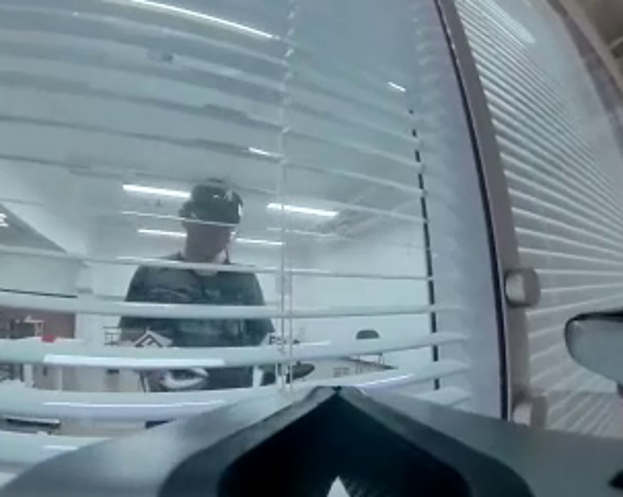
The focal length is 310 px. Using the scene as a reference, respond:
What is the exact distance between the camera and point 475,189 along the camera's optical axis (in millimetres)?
225

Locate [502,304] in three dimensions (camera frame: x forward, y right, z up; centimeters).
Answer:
(20.2, 14.0, -4.2)

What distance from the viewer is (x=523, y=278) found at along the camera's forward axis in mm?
205

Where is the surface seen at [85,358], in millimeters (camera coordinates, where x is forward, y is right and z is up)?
(110, -94, -45)

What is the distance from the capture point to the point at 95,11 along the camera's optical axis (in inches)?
5.51

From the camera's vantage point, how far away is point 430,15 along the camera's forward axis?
0.899ft

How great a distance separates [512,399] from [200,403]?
0.211 m

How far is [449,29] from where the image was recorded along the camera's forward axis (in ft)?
0.885

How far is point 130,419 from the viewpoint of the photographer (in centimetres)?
12.0

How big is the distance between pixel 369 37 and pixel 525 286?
24.5 centimetres

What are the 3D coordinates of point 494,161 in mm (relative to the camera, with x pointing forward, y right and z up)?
(238, 158, 77)

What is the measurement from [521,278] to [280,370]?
0.613 feet

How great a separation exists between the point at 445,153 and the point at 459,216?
0.056 metres

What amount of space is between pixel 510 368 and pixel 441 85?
0.250m

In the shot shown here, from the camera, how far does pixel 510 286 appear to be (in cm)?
20.4

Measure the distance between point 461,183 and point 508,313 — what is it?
10.8 cm

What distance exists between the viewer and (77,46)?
0.131 metres

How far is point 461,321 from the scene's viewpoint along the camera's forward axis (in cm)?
21.2
